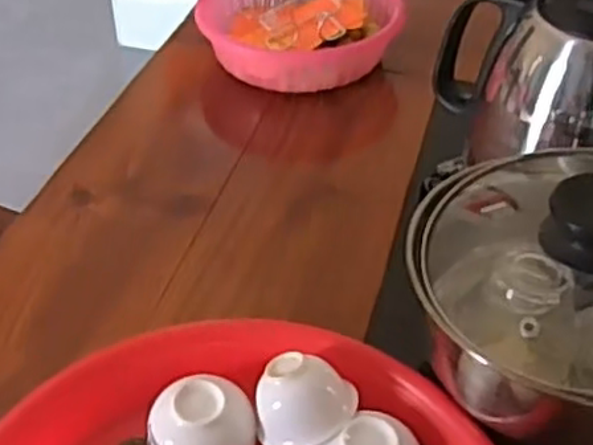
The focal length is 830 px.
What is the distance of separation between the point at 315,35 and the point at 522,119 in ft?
0.699

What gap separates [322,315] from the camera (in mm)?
495

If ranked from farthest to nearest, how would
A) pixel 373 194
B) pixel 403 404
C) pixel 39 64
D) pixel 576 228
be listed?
pixel 39 64, pixel 373 194, pixel 403 404, pixel 576 228

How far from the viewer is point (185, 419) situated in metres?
0.408

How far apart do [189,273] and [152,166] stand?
0.112m

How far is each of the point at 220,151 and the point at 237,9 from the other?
185 mm

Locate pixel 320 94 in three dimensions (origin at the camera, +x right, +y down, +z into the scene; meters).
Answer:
(0.020, -0.103, 0.667)

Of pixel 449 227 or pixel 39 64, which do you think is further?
pixel 39 64

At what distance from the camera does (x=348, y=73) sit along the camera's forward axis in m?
0.662

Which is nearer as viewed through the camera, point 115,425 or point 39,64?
point 115,425

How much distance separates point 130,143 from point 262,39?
151mm

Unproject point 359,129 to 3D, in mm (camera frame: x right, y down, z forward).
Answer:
(47, -70, 625)

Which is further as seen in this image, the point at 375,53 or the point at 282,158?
the point at 375,53

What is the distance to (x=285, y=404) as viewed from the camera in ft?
1.337

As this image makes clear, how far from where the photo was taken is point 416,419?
0.415 metres

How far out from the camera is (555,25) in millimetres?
497

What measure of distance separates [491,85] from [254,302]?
20.4cm

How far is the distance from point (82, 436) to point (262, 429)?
89mm

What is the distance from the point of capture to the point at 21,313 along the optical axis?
49.5cm

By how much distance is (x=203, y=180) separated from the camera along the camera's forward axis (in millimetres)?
586

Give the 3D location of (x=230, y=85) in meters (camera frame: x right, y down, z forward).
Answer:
(-0.054, -0.114, 0.682)

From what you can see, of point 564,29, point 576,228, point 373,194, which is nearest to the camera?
point 576,228

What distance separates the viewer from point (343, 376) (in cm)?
42.7
